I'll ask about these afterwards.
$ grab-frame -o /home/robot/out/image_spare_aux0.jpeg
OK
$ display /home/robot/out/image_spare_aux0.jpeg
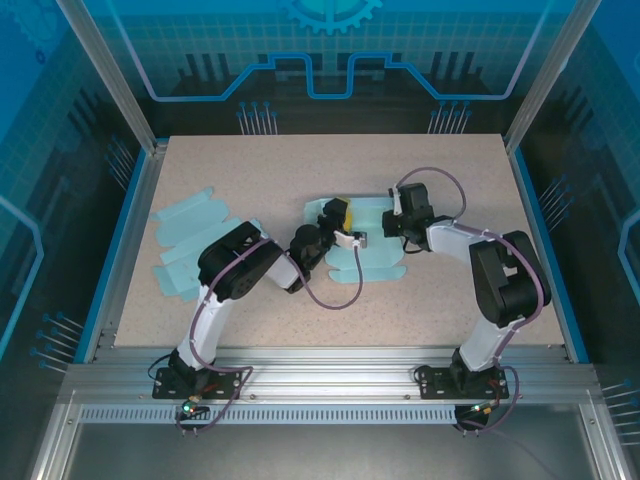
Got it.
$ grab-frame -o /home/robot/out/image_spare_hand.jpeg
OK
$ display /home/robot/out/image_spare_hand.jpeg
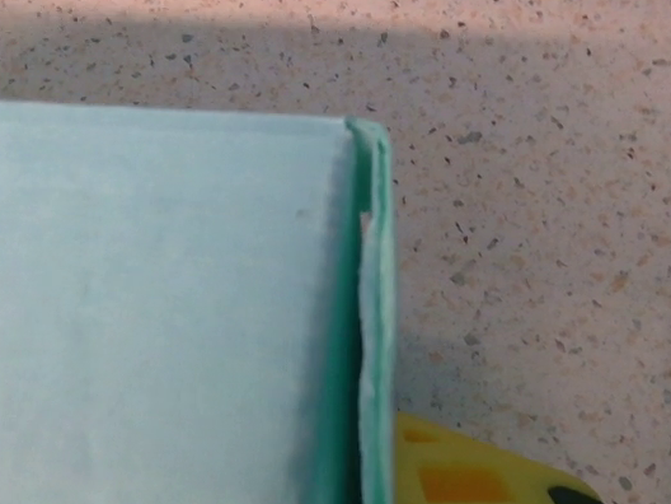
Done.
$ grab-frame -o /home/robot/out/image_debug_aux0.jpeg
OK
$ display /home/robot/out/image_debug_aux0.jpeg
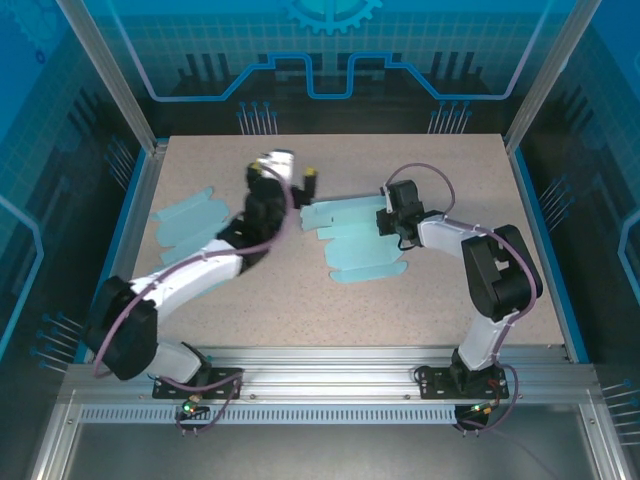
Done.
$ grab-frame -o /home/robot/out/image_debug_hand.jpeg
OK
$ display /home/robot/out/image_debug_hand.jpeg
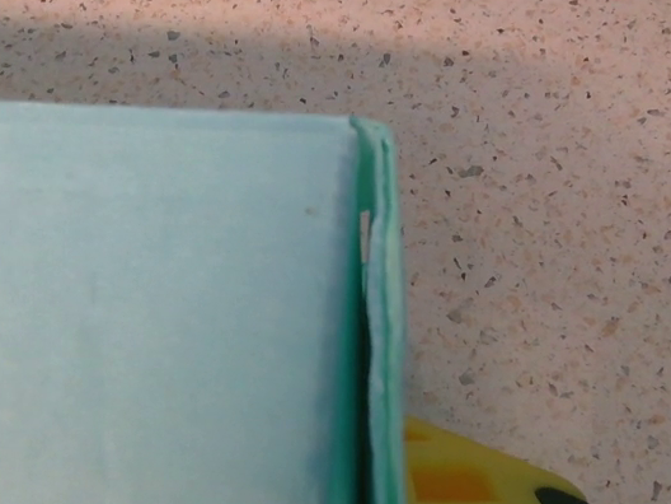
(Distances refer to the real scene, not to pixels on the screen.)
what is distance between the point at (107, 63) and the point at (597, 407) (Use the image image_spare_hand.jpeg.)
19.8 centimetres.
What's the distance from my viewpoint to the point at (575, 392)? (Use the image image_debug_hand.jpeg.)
13.3 centimetres.
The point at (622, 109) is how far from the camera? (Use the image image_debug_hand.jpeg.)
15.2 centimetres.
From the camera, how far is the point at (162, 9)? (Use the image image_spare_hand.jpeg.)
18.7 centimetres.
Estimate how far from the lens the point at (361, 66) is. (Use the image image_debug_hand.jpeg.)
16.1 centimetres.
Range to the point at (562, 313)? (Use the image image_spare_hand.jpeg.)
13.5 centimetres.
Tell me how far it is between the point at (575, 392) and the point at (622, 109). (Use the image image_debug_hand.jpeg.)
8.8 centimetres.
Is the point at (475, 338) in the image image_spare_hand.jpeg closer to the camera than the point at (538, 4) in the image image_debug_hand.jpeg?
Yes.
